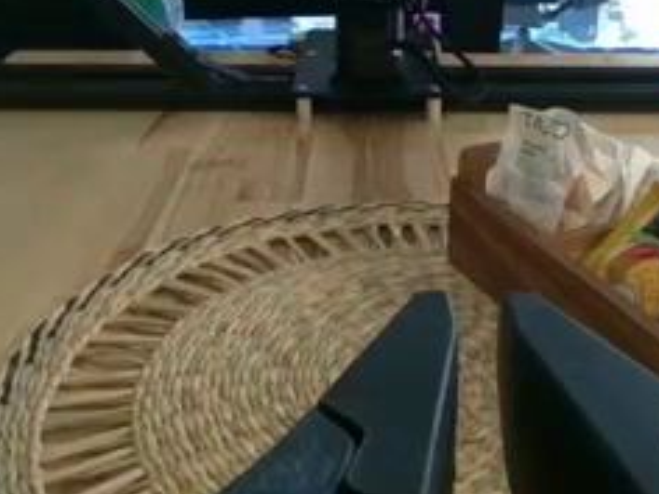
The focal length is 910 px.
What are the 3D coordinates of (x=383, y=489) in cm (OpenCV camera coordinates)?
(0.4, 1.6, 6.2)

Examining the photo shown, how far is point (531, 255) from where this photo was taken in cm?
42.4

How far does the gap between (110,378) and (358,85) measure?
0.408 meters

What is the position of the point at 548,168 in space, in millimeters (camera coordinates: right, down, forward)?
(110, -39, 442)

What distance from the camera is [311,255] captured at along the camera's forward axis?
51.3cm

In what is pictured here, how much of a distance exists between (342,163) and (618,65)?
333mm

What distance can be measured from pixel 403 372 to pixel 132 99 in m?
0.725

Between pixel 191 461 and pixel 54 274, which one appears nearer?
pixel 191 461

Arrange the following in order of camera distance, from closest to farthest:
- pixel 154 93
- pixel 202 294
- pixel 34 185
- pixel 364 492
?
pixel 364 492
pixel 202 294
pixel 34 185
pixel 154 93

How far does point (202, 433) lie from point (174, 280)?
0.437 ft

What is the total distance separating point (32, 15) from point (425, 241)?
20.25 inches

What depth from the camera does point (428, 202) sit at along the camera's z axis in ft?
1.899

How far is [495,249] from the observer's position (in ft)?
1.496

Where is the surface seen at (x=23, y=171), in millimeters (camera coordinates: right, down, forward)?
(-215, -55, 653)

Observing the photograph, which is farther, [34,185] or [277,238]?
[34,185]

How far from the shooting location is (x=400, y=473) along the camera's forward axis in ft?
0.211

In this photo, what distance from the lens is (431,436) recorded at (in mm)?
71

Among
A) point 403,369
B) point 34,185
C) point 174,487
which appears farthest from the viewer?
point 34,185

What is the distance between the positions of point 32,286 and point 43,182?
155 millimetres

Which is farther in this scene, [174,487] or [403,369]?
[174,487]

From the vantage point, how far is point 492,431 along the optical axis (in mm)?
363

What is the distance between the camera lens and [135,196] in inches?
23.95

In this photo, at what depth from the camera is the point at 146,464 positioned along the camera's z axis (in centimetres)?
36.1
